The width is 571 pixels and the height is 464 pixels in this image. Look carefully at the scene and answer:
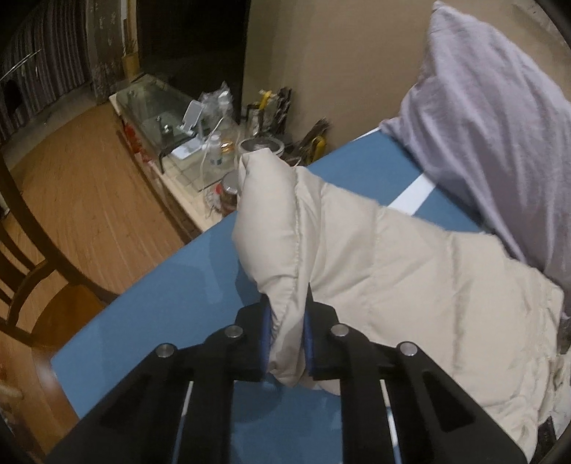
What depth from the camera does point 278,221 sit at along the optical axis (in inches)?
4.38

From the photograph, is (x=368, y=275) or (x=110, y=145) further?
(x=110, y=145)

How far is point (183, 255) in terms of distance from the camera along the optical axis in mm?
169

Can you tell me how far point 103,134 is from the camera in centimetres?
137.2

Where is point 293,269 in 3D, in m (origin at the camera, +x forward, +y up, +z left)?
(0.102, -0.017, -0.003)

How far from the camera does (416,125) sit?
0.905 ft

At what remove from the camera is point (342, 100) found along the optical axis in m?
0.525

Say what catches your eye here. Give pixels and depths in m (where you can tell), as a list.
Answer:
- low table [199, 155]: 0.620 m
- blue sheet [170, 309]: 0.144 m
- dark wooden chair [43, 243]
- wooden floor [86, 184]
- pillow [501, 122]

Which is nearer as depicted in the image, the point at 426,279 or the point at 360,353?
the point at 360,353

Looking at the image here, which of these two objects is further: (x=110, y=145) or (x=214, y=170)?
(x=110, y=145)

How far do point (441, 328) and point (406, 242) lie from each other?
0.280 feet

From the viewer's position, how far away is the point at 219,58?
0.512m

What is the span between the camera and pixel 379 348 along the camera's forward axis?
0.222 ft

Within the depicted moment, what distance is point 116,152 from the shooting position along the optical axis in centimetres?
124.6

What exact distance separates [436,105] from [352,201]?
233 mm

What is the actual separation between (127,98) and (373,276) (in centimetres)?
147.7

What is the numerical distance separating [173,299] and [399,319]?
0.171 metres

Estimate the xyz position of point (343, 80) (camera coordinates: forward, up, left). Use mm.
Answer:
(484, 401, -153)
